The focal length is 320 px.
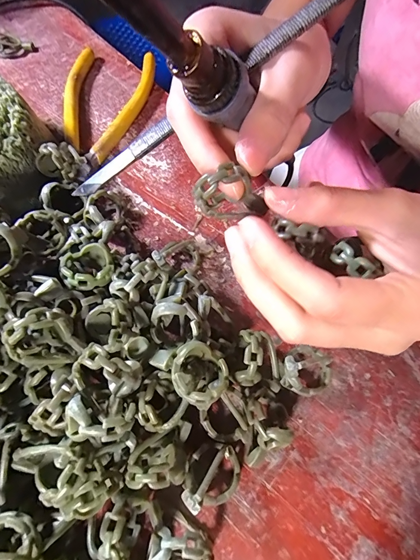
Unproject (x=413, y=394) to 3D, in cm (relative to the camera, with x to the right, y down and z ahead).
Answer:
(10.2, 5.8, 16.3)

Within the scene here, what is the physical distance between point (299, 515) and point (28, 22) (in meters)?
0.406

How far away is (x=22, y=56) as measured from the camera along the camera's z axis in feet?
0.864

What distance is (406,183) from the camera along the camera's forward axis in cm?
27.3

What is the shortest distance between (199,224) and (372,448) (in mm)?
150

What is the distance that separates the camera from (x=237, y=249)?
0.130 meters

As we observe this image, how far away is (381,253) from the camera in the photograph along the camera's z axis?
0.435ft

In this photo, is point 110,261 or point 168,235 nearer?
point 110,261

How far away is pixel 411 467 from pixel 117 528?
132mm

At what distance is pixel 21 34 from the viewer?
27.4 cm

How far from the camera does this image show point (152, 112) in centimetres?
23.9

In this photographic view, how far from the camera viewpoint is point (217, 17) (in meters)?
0.132

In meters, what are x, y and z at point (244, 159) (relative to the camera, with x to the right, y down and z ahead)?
(0.014, -0.049, 0.131)

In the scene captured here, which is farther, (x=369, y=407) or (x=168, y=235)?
(x=168, y=235)

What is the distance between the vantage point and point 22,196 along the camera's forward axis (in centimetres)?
19.2

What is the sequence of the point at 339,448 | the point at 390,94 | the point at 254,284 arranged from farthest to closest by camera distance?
the point at 390,94
the point at 339,448
the point at 254,284

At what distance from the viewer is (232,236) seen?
132 millimetres

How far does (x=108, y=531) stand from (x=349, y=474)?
106 millimetres

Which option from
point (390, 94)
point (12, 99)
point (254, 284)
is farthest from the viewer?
point (390, 94)

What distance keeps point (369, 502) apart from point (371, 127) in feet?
0.891

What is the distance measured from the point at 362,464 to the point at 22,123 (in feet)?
0.830

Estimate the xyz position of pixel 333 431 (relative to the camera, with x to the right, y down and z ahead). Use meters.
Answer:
(0.059, 0.073, 0.156)
